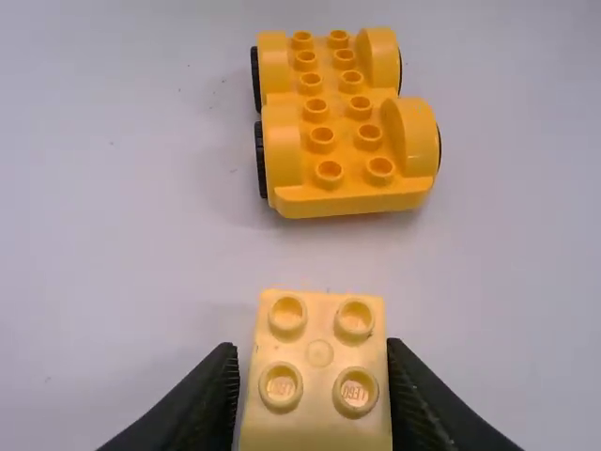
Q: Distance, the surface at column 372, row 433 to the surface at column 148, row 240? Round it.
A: about 9 centimetres
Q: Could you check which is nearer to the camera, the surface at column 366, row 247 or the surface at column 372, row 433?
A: the surface at column 372, row 433
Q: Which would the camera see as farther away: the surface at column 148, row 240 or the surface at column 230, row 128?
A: the surface at column 230, row 128
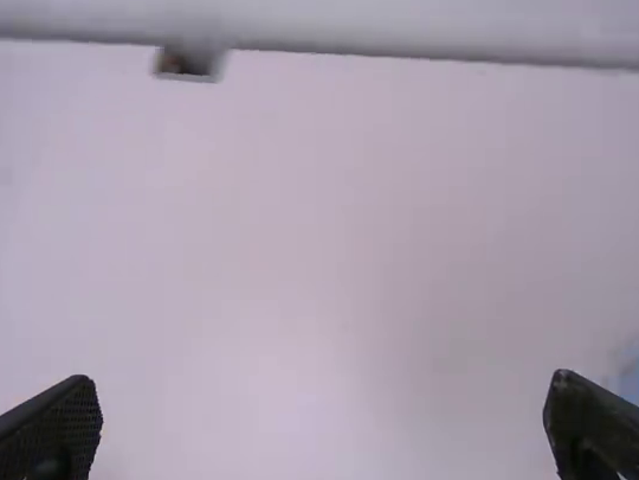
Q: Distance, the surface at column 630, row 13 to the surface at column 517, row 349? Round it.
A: about 22 centimetres
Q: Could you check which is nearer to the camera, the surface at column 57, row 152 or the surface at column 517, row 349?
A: the surface at column 517, row 349
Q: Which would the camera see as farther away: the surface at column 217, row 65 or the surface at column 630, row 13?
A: the surface at column 217, row 65
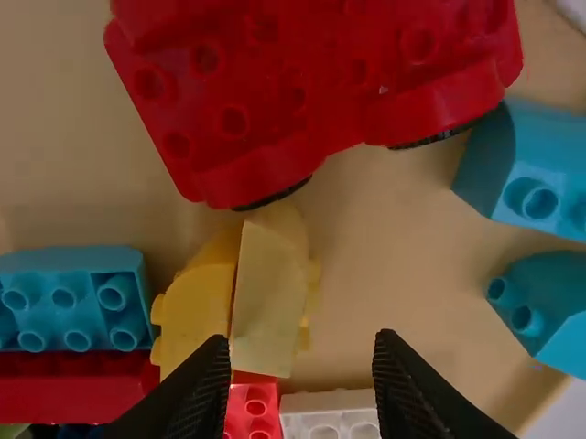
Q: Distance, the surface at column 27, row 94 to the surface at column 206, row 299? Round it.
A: about 9 centimetres
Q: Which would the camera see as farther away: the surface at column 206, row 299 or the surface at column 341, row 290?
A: the surface at column 341, row 290
